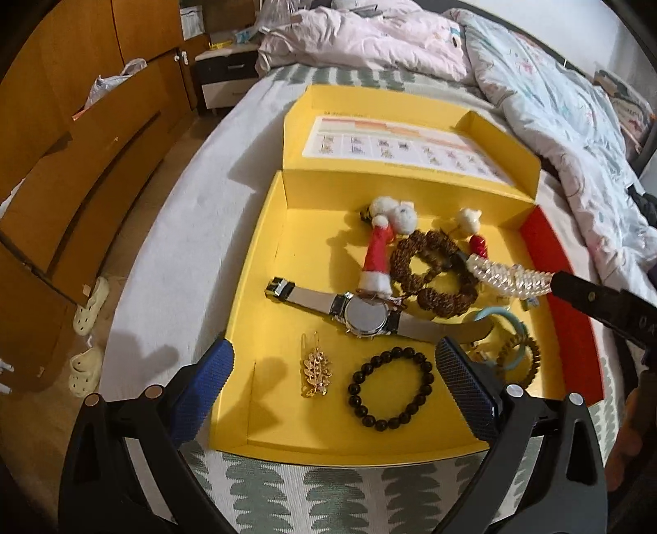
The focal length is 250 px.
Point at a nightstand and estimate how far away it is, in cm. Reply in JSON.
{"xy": [226, 73], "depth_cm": 98.8}
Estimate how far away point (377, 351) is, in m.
0.197
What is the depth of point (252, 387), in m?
0.181
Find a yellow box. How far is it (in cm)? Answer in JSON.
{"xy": [311, 238], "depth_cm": 26.6}
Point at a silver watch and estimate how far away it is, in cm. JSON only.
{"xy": [366, 318], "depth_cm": 20.4}
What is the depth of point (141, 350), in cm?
19.3
